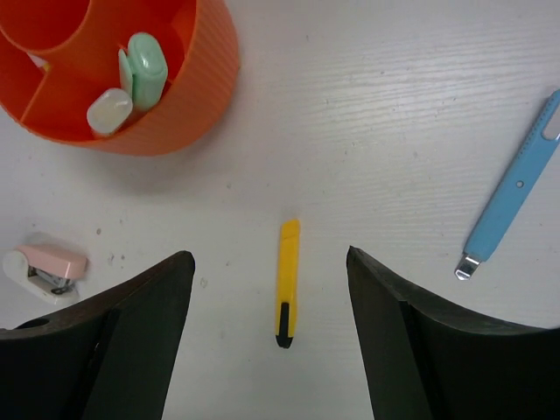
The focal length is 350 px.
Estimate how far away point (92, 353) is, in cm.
7.1
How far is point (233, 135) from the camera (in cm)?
27.9
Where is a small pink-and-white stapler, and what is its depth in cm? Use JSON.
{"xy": [45, 269], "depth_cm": 29.2}
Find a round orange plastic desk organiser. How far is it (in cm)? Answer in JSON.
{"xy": [79, 35], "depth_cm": 17.0}
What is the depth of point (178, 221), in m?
0.29
